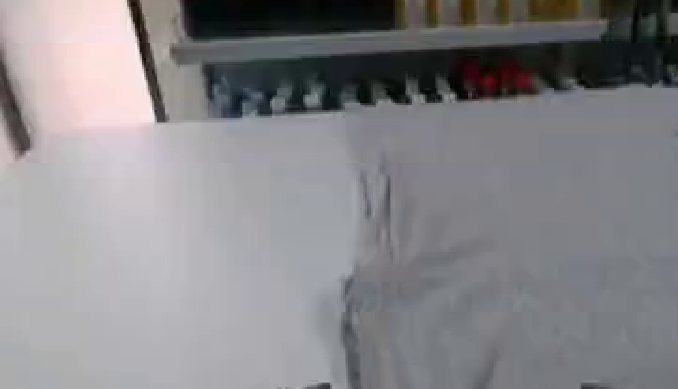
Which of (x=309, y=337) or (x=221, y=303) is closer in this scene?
(x=309, y=337)

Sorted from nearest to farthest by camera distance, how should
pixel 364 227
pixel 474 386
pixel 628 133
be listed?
pixel 474 386, pixel 364 227, pixel 628 133

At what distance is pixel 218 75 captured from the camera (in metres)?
1.541

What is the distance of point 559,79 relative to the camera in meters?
1.425

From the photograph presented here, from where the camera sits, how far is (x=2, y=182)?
48.6 cm

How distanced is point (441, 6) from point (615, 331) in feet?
3.637

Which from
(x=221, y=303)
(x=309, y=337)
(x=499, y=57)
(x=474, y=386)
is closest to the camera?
(x=474, y=386)

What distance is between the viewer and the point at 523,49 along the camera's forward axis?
145.6 centimetres

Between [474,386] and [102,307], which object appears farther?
[102,307]

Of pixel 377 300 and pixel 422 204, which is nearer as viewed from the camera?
pixel 377 300

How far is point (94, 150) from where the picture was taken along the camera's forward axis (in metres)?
0.538

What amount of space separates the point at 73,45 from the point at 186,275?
178.9 cm

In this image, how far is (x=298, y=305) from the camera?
302 millimetres

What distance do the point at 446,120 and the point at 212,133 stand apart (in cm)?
20.2

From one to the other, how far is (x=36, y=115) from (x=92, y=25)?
338 mm

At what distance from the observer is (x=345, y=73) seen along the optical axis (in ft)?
4.922

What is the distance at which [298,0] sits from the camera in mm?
1286

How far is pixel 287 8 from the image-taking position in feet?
4.255

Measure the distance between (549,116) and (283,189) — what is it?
0.806 feet

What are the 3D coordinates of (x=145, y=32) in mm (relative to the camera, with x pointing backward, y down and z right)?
(-1197, -288, -342)

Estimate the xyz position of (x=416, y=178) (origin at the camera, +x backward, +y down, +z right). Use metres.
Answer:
(-0.429, -0.011, 0.055)

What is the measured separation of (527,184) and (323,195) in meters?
0.137

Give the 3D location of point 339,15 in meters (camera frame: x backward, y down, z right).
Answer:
(-1.299, -0.360, 0.008)
